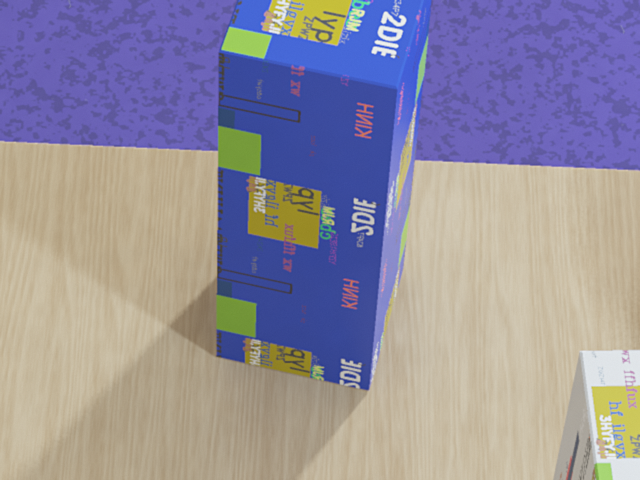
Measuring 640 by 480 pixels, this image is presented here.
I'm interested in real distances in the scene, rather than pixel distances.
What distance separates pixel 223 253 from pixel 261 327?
0.162 feet

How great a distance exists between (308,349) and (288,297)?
0.036 meters

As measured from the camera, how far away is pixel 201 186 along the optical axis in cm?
115.7

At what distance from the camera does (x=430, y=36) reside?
217.9 centimetres

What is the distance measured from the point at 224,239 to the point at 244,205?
2.6cm

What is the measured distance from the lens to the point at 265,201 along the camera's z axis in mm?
1005

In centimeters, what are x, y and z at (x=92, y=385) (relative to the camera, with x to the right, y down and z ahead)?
(-9.8, 6.3, 108.9)

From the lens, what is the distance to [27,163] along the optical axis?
3.811ft

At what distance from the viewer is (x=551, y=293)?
1.128m

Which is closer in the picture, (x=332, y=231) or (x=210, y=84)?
(x=332, y=231)

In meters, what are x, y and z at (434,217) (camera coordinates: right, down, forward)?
(0.052, -0.010, 1.151)

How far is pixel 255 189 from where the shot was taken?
3.283 feet

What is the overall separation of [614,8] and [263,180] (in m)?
1.257

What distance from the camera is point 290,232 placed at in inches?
40.04

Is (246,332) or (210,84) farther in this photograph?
(210,84)

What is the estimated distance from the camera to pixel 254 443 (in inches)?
42.29

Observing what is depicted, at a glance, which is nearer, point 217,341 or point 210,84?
point 217,341
